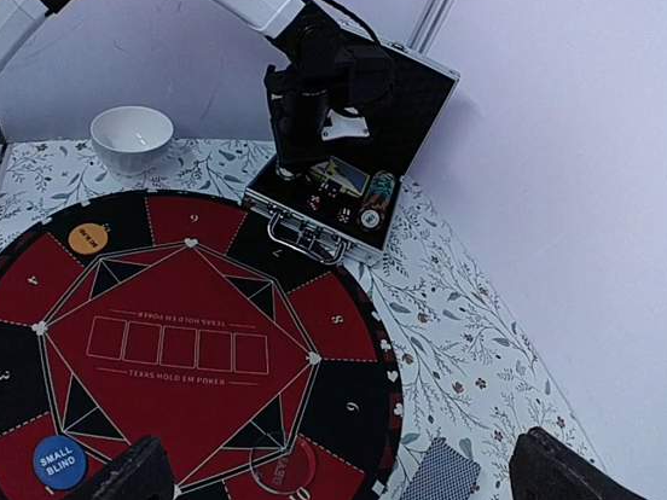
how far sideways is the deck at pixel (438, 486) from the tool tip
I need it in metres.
right 0.098 metres
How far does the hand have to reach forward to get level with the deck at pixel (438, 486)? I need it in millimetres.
about 153 millimetres
